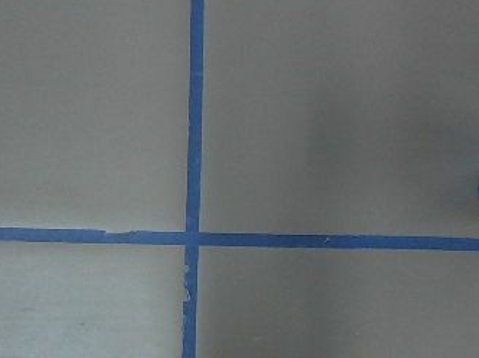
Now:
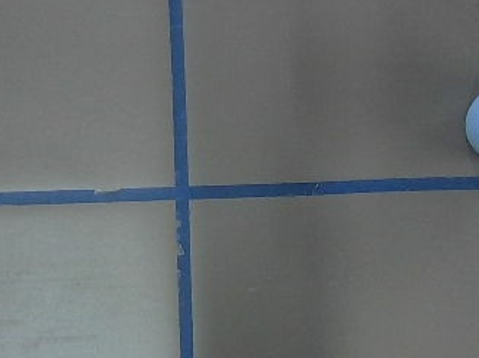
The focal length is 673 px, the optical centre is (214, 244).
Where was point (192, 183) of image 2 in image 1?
[202, 229]
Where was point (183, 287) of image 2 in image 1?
[188, 333]
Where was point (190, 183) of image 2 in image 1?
[201, 229]
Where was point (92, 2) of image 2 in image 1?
[114, 45]
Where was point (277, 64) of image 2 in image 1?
[295, 117]
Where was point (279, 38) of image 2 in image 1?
[298, 91]
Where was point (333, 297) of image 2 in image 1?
[337, 352]
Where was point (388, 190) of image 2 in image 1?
[398, 248]
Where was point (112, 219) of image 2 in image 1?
[121, 261]
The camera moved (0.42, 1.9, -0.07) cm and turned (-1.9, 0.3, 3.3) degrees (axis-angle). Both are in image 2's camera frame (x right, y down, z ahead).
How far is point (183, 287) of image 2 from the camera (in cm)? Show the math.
Same point in image 1: (188, 333)
Lens distortion: small
Without the rotation = (188, 333) rotated by (1.9, -0.3, -3.3) degrees = (189, 312)
Parallax in y = 312 − 287 = 25 px
Pixels from centre = 312 − 244 = 68 px
Depth = (focal length × move down − pixels from centre × move ahead) / parallax = (673 × 1.9 − 68 × (-0.07)) / 25 = (1278.7 − (-4.76)) / 25 = 1283.46 / 25 = 51.3 cm
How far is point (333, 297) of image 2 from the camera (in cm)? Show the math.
Same point in image 1: (337, 352)
Lens distortion: small
Without the rotation = (337, 352) rotated by (1.9, -0.3, -3.3) degrees = (338, 322)
Parallax in y = 322 − 297 = 25 px
Pixels from centre = 322 − 244 = 78 px
Depth = (focal length × move down − pixels from centre × move ahead) / parallax = (673 × 1.9 − 78 × (-0.07)) / 25 = (1278.7 − (-5.46)) / 25 = 1284.16 / 25 = 51.4 cm
